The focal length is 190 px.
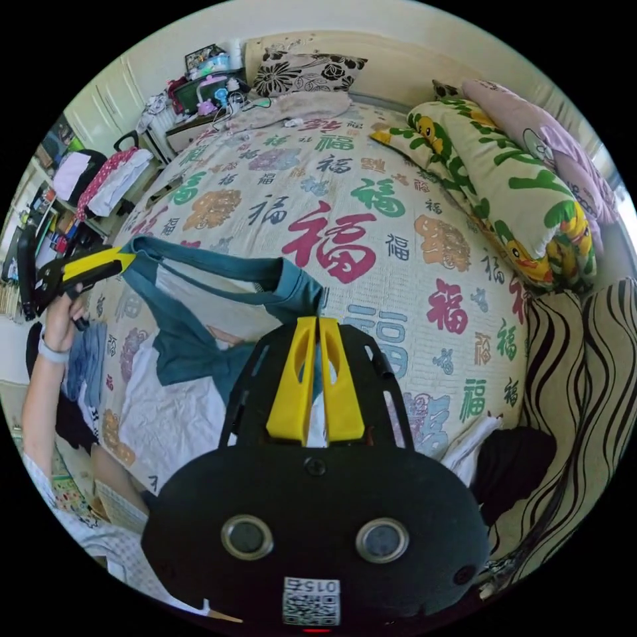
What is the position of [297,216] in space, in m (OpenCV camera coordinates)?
(-0.042, -0.232, 0.373)

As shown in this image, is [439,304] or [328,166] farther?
[328,166]

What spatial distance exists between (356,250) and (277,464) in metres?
0.371

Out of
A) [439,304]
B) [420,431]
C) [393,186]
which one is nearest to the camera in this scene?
[420,431]

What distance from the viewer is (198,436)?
276mm

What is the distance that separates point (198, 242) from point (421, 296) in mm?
510

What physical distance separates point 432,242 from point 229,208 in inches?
19.82

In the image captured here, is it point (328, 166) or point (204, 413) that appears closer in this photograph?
point (204, 413)

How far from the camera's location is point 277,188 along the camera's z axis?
0.399 metres

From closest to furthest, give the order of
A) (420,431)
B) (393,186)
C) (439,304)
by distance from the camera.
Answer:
1. (420,431)
2. (439,304)
3. (393,186)

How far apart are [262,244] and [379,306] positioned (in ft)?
0.866

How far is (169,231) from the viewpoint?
15.19 inches

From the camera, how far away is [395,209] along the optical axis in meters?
0.382

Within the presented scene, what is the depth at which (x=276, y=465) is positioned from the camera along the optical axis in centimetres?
4.4

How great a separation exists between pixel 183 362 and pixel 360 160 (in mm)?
692

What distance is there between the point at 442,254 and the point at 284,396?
460 millimetres

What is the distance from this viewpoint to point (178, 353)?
30.5cm

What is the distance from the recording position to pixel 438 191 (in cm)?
41.1

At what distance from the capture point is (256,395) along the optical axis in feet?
0.230

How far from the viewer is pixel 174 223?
39.1 cm

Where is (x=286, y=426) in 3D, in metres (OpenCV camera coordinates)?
(-0.011, 0.037, 0.060)

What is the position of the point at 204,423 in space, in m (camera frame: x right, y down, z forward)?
(-0.209, 0.188, 0.281)

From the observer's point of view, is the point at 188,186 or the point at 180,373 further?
the point at 188,186
